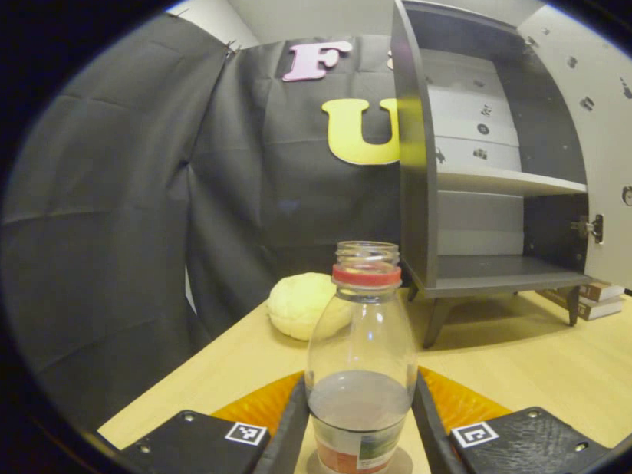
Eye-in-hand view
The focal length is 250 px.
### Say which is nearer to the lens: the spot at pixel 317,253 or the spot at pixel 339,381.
The spot at pixel 339,381

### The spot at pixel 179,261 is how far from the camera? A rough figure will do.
Roughly 75 cm

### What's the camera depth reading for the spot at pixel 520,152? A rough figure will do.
Roughly 51 cm

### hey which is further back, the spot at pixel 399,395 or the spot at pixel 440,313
The spot at pixel 440,313

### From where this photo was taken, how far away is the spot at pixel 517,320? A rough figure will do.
Roughly 39 cm

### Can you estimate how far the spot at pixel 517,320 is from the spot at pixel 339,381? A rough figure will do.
Roughly 56 cm

